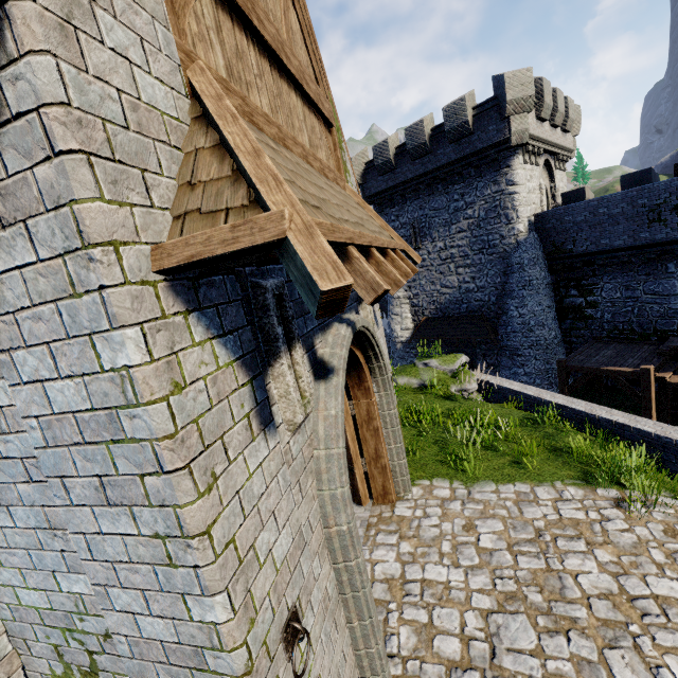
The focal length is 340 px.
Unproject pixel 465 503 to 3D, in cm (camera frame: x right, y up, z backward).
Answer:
(234, -304, -626)

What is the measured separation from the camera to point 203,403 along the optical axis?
190 cm

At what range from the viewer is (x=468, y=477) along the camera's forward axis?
696cm

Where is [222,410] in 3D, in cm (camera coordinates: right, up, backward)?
(-70, -43, -204)

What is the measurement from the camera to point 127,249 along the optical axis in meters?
1.57

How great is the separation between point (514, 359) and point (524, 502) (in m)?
15.6

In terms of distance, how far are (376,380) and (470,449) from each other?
9.53 feet

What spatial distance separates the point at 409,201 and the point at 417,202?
0.66m

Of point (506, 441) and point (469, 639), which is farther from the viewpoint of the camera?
point (506, 441)

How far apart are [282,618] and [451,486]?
17.4 ft

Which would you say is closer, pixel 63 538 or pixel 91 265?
pixel 91 265

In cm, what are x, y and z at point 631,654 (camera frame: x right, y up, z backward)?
(315, -339, -365)

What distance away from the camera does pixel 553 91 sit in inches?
751

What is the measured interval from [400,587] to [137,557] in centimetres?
436

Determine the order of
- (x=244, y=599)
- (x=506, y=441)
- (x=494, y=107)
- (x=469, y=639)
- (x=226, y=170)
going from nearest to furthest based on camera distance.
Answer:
(x=226, y=170) → (x=244, y=599) → (x=469, y=639) → (x=506, y=441) → (x=494, y=107)

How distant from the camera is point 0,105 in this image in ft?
4.67

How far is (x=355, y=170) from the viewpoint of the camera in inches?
928

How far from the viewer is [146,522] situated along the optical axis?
181cm

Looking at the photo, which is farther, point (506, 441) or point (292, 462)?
point (506, 441)

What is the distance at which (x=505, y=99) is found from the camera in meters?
16.3

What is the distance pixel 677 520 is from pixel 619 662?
268cm

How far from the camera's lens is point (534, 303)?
18469mm

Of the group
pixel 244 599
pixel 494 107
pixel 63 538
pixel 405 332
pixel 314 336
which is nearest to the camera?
pixel 244 599
